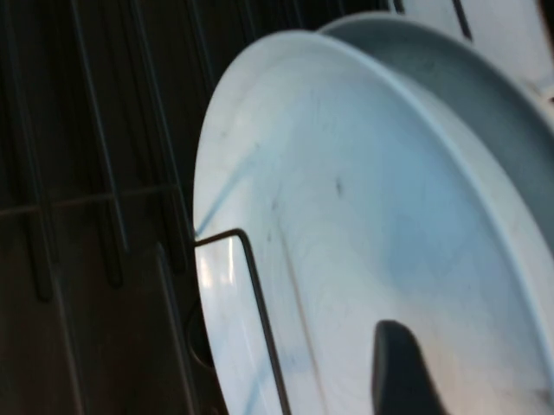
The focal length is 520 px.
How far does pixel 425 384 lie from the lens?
8.6cm

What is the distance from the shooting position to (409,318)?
6.18 inches

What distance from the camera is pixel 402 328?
0.108 metres

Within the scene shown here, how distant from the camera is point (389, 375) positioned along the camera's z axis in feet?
0.291
